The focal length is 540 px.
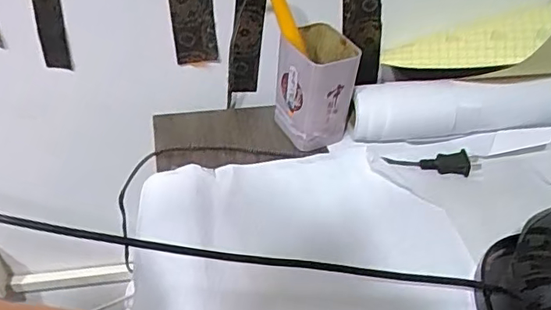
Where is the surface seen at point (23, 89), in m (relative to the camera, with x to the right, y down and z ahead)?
(-0.280, -0.073, 0.601)

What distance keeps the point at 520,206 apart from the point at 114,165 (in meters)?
0.469

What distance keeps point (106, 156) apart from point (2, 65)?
15.4 cm

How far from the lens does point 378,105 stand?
0.585 meters

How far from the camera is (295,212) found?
0.561 meters

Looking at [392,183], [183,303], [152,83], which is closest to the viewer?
[183,303]

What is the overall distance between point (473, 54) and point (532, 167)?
138 millimetres

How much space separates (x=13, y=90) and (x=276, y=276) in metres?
0.368

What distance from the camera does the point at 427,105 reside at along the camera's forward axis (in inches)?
23.19

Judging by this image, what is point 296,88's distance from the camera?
1.828 feet

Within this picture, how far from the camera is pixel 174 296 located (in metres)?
0.457

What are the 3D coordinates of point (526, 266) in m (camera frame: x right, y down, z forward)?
(0.215, 0.096, 0.464)

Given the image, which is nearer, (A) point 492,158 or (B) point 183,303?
(B) point 183,303

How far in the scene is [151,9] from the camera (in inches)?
21.29

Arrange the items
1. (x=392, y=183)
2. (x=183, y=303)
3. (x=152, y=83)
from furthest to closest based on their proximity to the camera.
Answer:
(x=152, y=83)
(x=392, y=183)
(x=183, y=303)

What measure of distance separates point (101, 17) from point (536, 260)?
0.466m

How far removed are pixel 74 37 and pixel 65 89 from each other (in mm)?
69

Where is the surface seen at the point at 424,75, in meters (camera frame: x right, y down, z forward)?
(0.165, -0.088, 0.600)

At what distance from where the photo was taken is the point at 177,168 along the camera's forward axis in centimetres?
56.4

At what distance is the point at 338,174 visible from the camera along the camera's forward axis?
55.7 centimetres

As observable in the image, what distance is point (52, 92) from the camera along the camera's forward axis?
60.7 cm

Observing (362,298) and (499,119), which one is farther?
(499,119)

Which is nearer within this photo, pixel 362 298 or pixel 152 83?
pixel 362 298
